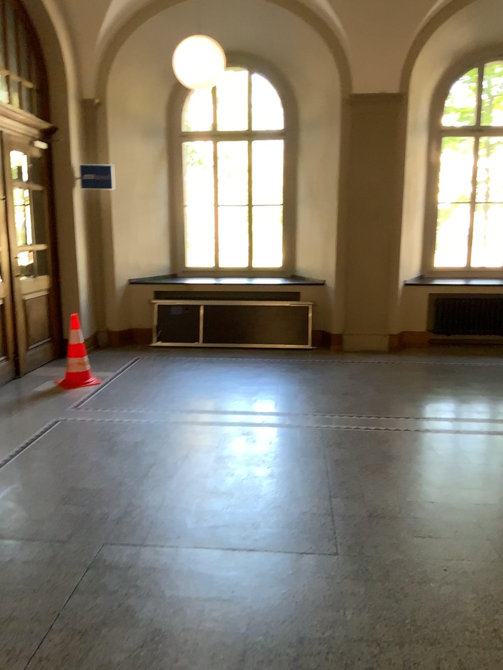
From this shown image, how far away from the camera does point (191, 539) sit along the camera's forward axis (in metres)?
2.91

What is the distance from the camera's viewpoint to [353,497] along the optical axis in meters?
3.37

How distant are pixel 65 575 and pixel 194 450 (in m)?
1.56

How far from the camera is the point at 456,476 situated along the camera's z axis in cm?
366

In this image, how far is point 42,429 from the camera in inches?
176

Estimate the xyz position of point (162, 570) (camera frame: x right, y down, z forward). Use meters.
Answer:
(-0.42, 1.15, 2.64)

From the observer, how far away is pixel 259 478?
3615 millimetres

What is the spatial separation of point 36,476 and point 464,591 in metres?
2.62

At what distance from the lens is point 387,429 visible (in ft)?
14.8

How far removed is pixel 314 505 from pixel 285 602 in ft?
2.93

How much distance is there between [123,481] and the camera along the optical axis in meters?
3.57

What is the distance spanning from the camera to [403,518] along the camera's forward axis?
10.3ft

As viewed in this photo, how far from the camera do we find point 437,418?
476cm

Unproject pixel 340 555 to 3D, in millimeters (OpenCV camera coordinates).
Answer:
(449, 1134, 2779)

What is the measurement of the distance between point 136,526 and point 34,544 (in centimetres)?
52

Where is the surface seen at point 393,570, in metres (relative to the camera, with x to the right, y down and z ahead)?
(0.68, 1.15, 2.65)
